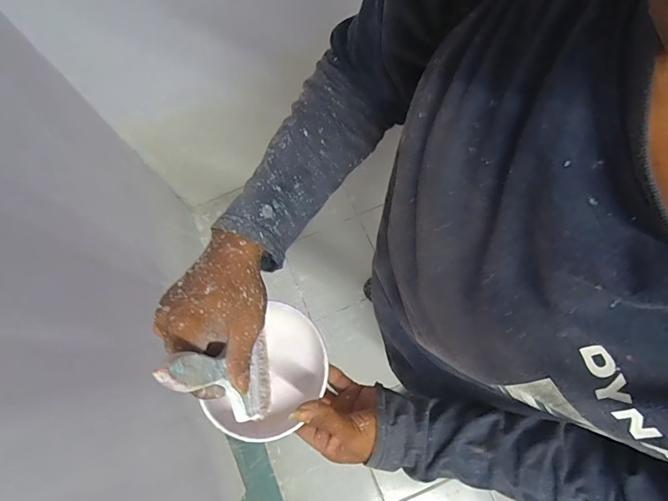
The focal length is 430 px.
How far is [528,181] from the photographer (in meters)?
0.205

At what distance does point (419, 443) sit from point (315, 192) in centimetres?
26.4

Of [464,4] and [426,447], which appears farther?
[426,447]

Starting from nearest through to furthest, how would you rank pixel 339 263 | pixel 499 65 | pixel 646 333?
pixel 646 333 → pixel 499 65 → pixel 339 263

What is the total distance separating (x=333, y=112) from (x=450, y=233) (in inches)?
7.91

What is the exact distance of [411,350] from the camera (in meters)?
0.533

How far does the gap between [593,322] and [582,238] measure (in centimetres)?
4.3

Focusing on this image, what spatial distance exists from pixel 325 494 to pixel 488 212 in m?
1.349

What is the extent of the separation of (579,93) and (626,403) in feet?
0.465

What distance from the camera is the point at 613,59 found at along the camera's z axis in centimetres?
16.7

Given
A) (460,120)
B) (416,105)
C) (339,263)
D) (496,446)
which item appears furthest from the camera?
(339,263)

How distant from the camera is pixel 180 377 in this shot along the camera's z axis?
12.07 inches

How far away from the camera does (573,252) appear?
0.191m

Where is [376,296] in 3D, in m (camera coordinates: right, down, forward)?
(0.053, 0.058, 0.533)

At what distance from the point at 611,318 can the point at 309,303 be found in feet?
4.343

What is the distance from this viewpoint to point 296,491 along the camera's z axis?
1334 millimetres

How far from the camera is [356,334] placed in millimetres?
1512

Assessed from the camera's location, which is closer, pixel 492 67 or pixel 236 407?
pixel 492 67

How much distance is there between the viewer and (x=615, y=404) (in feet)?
0.661

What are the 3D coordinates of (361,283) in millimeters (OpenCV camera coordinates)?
(99, 121, 1563)

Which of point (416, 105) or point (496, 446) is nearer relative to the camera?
point (416, 105)

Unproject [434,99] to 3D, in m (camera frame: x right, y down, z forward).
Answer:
(0.060, -0.090, 0.255)

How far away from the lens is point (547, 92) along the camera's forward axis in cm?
18.5
